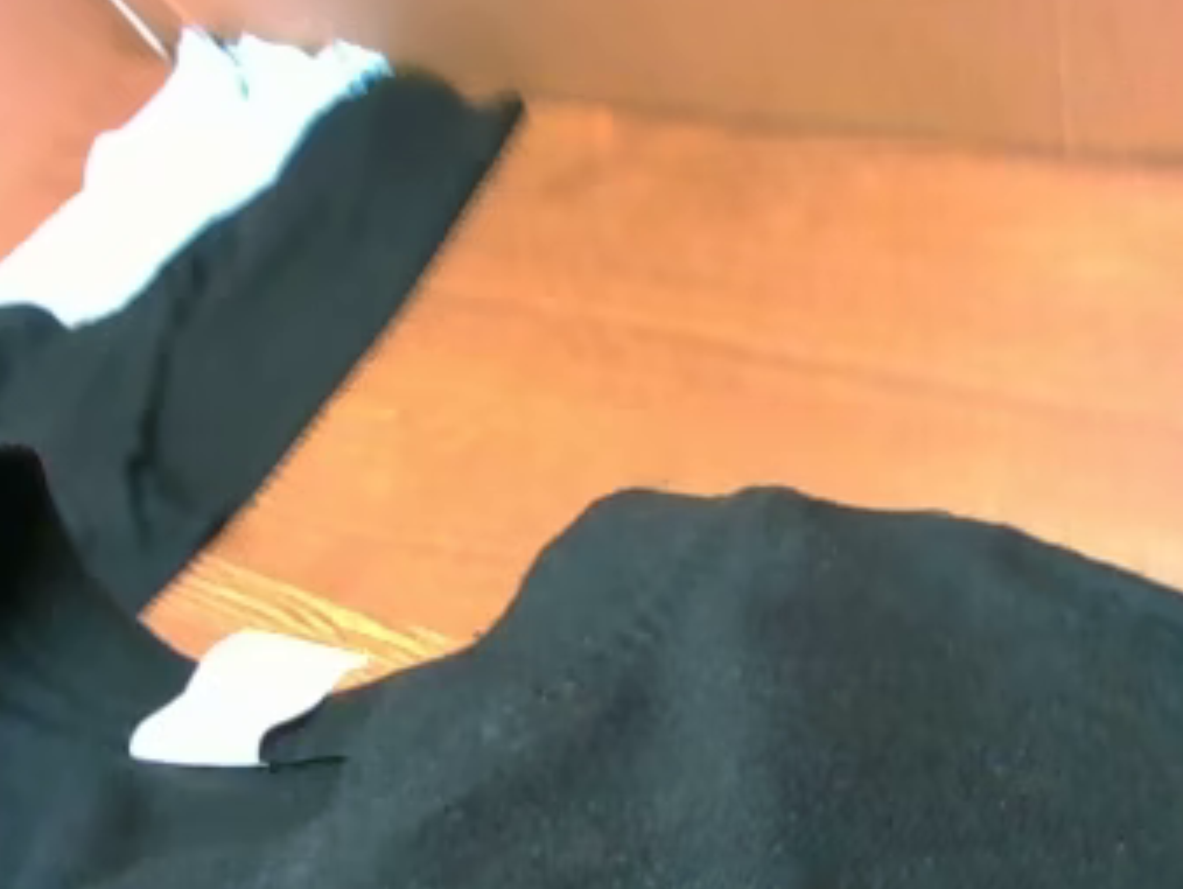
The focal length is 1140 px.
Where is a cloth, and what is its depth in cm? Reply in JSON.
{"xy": [183, 166], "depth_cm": 82.9}
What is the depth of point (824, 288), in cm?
63.0
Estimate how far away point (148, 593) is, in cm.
66.3
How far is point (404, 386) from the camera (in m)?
0.684
